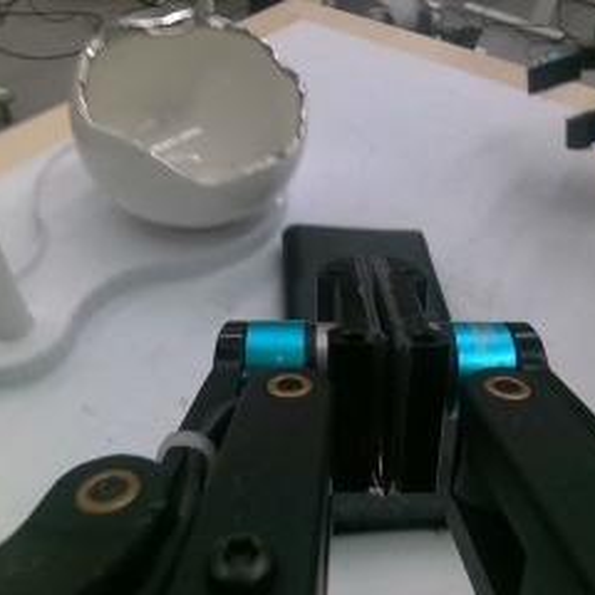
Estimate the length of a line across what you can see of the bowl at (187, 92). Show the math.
Real span ~ 12.7 cm
Edges: (73, 119), (303, 119)
Span in the image = 303 - 73 = 230 px
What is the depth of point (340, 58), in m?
0.569
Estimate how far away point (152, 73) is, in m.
0.330
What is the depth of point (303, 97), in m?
0.323
